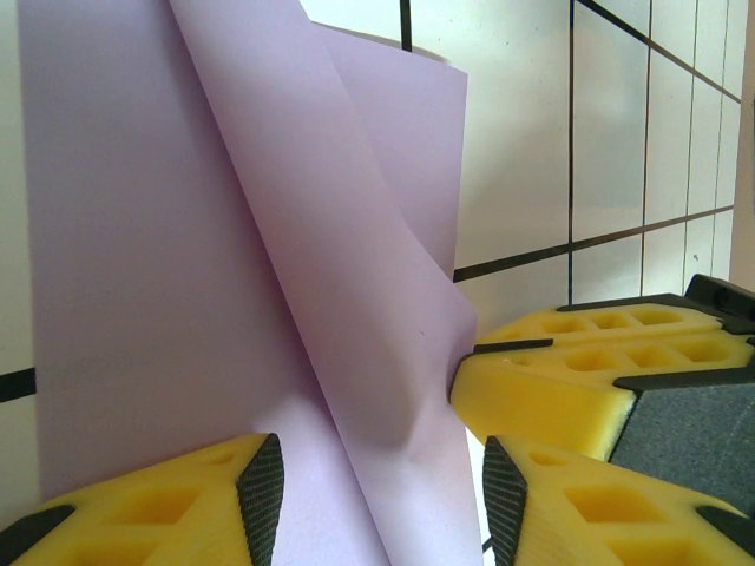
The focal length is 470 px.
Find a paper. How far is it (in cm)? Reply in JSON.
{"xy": [169, 353], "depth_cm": 8.2}
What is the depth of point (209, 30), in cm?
8.0
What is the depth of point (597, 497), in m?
0.07
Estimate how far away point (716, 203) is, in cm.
40.8
